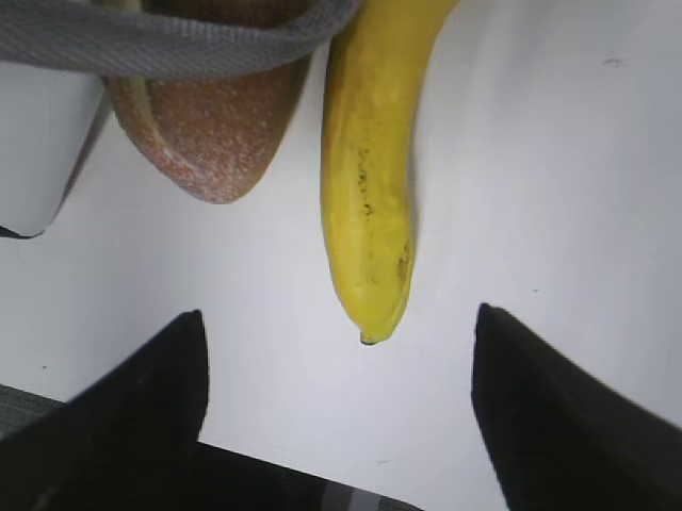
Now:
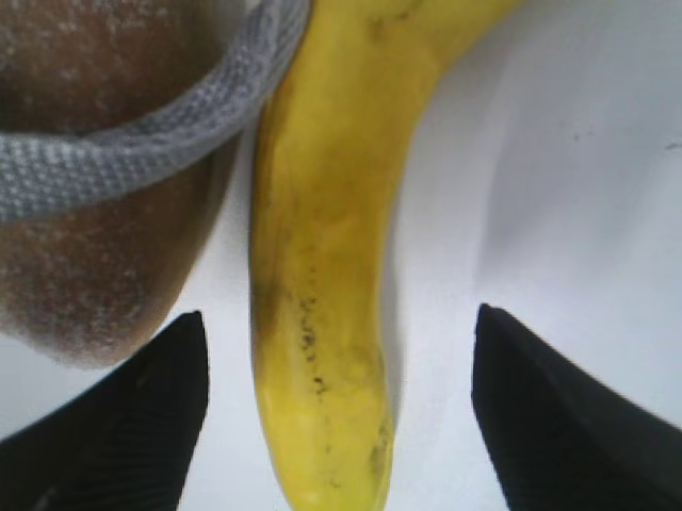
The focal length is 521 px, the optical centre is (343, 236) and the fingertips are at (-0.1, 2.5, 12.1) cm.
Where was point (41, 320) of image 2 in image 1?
[213, 150]
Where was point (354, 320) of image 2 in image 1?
[392, 166]
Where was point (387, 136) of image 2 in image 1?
[420, 40]
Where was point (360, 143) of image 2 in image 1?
[403, 44]
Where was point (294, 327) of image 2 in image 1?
[354, 168]
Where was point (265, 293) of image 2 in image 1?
[336, 145]
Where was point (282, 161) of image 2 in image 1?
[352, 57]
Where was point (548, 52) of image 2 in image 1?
out of view
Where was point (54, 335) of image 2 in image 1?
[217, 161]
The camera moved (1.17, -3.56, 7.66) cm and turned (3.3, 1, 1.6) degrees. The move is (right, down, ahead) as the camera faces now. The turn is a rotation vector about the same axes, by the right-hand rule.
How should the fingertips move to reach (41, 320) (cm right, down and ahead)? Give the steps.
In image 1: (213, 150)
Lens distortion: small
With the camera's turn undone = (213, 150) rotated by (-3.3, -1, -1.6) degrees = (202, 184)
Shift in x = 202 - 41 = 161 px
Pixels from centre = 202 - 343 = -141 px
Depth = (focal length * move right - pixels from centre * move ahead) / shift = (521 * 1.17 - (-141) * 7.66) / 161 = (609.57 - (-1080.06)) / 161 = 1689.63 / 161 = 10.5 cm
Right of the camera = (x - centre x) * depth / focal length = (41 - 343) * 10.5 / 521 = -6.1 cm
Down from the camera = (y - centre y) * depth / focal length = (320 - 236) * 10.5 / 521 = 1.7 cm
Offset = (right, down, depth) - fingertips = (-6.1, 1.7, 10.5) - (-0.1, 2.5, 12.1) = (-6.0, -0.8, -1.6) cm
Would closing now pinch that exact spot? no
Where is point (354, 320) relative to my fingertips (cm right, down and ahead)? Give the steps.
In image 1: (392, 166)
Lens distortion: small
With the camera's turn undone = (392, 166) rotated by (-3.3, -1, -1.6) degrees = (381, 195)
Shift in y = 195 - 320 = -125 px
Pixels from centre = 195 - 236 = -41 px
Depth = (focal length * move down - pixels from centre * move ahead) / shift = (521 * (-3.56) - (-41) * 7.66) / (-125) = (-1854.76 - (-314.06)) / (-125) = -1540.7 / (-125) = 12.3 cm
Right of the camera = (x - centre x) * depth / focal length = (354 - 343) * 12.3 / 521 = 0.3 cm
Down from the camera = (y - centre y) * depth / focal length = (320 - 236) * 12.3 / 521 = 2.0 cm
Offset = (right, down, depth) - fingertips = (0.3, 2.0, 12.3) - (-0.1, 2.5, 12.1) = (0.4, -0.5, 0.2) cm
Would closing now pinch that exact spot? yes
